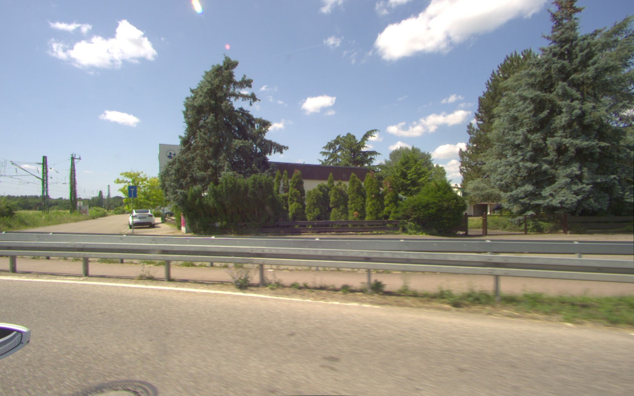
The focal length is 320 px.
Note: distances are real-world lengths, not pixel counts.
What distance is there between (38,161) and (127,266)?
51807mm

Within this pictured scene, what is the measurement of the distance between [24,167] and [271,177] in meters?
47.0

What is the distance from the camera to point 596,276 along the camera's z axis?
4.59 meters

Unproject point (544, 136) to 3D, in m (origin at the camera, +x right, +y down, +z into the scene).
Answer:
(13.67, -3.89, 19.49)

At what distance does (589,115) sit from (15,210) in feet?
144

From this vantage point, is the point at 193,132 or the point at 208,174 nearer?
the point at 208,174

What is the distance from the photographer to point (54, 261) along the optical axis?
8.60 meters

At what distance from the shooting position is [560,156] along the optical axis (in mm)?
20555

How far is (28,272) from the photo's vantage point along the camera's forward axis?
7.27 metres

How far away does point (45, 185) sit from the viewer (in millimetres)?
46172

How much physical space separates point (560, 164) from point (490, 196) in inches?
433

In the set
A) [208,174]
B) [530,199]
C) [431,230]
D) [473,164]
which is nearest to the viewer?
[431,230]

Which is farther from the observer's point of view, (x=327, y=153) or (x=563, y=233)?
(x=327, y=153)

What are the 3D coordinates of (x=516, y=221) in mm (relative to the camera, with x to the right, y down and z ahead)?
(12486, 1082, 20336)

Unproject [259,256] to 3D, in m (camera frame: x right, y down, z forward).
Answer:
(-1.07, 0.93, 5.99)

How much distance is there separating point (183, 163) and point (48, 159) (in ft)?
139

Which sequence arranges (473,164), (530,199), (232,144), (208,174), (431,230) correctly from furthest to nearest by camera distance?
1. (473,164)
2. (530,199)
3. (232,144)
4. (208,174)
5. (431,230)

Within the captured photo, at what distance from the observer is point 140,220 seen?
27.1m

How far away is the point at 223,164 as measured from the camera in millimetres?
17488

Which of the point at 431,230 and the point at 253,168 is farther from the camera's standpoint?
the point at 253,168

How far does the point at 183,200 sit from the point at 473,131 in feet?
111

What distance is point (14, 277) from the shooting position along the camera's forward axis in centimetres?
679

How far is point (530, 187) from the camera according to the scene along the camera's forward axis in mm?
19453
